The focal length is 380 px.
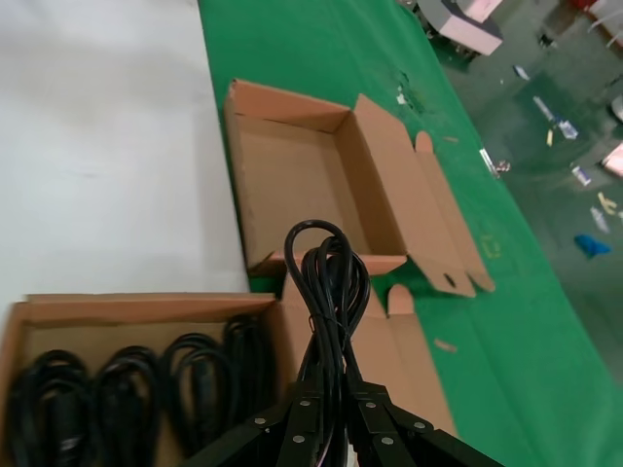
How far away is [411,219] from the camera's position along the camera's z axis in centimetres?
50.9

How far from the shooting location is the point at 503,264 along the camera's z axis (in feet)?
2.07

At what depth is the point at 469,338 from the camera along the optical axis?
0.51m

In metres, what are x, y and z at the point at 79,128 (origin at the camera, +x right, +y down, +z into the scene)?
(-0.235, -0.108, 0.379)

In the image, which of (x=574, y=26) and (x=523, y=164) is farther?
(x=574, y=26)

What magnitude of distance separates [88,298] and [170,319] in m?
0.07

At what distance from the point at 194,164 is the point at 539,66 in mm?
4993

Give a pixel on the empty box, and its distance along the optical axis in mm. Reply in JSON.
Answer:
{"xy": [292, 185], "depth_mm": 490}

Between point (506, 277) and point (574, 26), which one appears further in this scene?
point (574, 26)

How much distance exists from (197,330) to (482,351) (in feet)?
1.24

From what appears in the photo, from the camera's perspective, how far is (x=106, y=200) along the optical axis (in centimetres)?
35.5

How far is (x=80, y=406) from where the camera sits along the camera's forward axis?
24.4cm

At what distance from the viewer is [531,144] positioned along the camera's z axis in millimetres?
2973

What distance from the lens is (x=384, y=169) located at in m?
0.52

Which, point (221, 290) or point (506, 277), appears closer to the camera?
point (221, 290)

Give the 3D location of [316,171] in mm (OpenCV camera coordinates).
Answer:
(4, -88, 524)

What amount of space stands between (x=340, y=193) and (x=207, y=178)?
0.609ft

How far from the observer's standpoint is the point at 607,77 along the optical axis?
554.9cm
